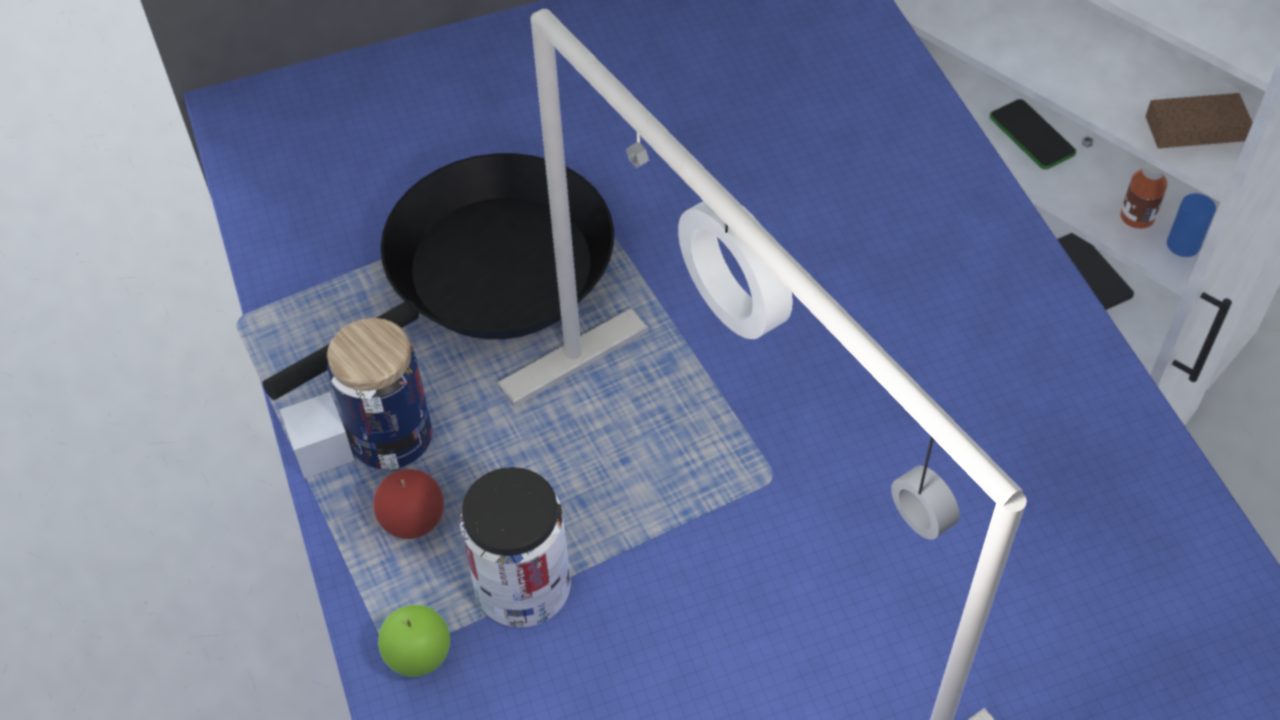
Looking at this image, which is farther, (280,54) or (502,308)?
(280,54)

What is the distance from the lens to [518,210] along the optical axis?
66.90 inches

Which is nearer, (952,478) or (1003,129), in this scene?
(952,478)

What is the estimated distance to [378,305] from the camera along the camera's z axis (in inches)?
64.25

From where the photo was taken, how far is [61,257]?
2.73 m

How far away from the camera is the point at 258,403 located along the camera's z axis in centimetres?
254.2

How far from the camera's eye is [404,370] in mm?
1416

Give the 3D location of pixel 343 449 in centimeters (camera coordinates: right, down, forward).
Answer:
(-28.1, 8.5, 150.0)

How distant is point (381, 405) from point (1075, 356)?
0.68 metres

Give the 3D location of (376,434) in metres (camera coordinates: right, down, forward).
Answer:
(-0.242, 0.069, 1.458)

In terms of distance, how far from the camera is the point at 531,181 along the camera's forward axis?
5.575ft

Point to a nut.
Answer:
(637, 154)

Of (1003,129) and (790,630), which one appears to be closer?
(790,630)

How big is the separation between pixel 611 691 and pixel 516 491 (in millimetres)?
199

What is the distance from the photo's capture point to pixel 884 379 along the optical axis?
1011 millimetres

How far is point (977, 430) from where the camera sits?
152.6 cm

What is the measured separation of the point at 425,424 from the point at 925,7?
1.27m

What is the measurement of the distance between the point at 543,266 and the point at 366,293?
18.5cm

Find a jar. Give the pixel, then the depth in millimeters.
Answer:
(379, 393), 1411 millimeters
